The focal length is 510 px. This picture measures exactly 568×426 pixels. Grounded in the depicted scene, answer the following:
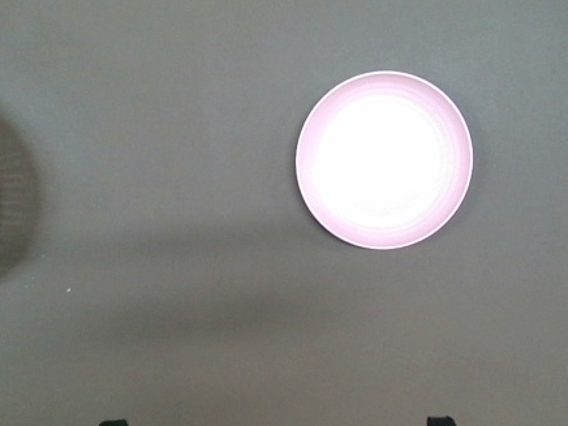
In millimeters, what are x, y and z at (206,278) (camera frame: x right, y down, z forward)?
(-94, 80, 617)

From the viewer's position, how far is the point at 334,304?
60.6 cm

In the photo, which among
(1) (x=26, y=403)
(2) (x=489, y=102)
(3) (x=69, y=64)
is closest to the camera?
(2) (x=489, y=102)

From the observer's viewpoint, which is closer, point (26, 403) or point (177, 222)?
point (177, 222)

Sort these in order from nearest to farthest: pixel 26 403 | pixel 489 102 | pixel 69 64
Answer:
pixel 489 102
pixel 69 64
pixel 26 403

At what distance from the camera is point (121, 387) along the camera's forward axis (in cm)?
64.1

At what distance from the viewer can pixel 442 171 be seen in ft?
1.86

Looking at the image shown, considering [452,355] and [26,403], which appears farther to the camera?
[26,403]

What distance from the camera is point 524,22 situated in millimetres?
554

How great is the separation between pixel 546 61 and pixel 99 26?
505mm

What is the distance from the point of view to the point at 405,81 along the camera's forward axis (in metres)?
0.56

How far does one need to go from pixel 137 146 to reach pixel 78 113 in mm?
78

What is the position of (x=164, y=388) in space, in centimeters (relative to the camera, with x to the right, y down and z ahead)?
(-15.1, 22.4, 63.6)

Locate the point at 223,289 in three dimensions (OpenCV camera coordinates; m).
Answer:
(-0.073, 0.094, 0.616)

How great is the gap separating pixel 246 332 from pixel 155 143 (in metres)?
0.25

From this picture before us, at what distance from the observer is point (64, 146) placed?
0.61 meters

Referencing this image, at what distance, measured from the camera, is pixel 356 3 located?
56.8 cm

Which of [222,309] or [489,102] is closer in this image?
[489,102]

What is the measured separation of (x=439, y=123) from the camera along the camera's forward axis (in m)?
0.56

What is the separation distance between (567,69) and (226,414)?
0.58 meters

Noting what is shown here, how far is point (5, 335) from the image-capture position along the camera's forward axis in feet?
2.12

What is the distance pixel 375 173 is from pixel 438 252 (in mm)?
120

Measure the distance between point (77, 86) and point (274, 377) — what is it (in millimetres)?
418
